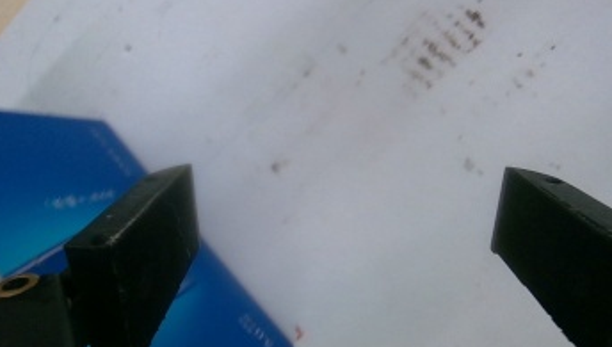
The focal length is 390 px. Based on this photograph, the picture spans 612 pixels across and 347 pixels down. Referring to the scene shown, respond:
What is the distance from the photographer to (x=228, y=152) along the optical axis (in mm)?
307

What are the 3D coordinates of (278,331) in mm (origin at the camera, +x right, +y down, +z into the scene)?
(-22, 127, 308)

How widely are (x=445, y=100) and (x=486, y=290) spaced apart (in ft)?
0.476

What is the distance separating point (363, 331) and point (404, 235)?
0.276 ft

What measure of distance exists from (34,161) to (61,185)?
0.068ft

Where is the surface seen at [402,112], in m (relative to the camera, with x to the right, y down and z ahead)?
(0.071, -0.044, 0.283)

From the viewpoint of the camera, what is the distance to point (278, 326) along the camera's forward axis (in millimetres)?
314

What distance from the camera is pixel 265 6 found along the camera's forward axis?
0.292 metres

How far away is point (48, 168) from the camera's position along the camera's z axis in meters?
0.229

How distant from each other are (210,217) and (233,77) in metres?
0.114

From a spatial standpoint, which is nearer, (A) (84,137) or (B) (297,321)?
(A) (84,137)

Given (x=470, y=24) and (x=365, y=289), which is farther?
(x=365, y=289)

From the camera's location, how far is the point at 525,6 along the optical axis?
0.264 meters

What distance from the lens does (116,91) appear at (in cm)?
31.8

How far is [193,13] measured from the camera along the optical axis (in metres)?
0.302

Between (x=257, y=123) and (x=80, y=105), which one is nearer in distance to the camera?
(x=257, y=123)

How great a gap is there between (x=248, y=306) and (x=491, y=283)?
18.5 cm

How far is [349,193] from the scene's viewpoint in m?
0.295

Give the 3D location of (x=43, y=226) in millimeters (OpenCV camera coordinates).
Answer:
(-133, 27, 195)

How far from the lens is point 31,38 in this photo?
32.7 cm

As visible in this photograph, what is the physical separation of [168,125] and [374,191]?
0.568 ft
